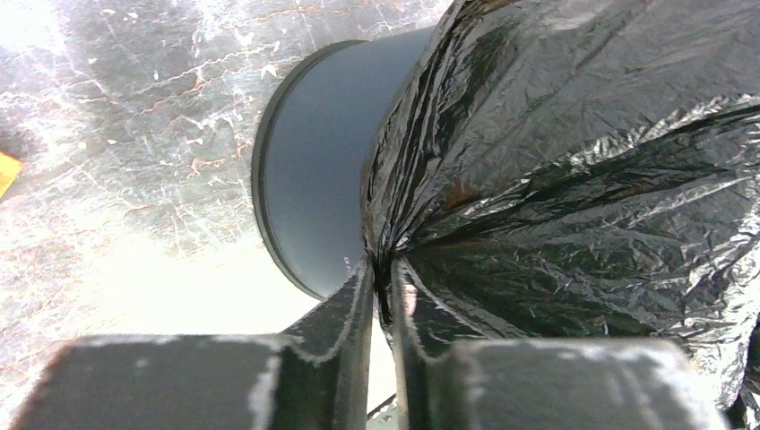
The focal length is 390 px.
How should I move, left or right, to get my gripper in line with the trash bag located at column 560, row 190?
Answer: Right.
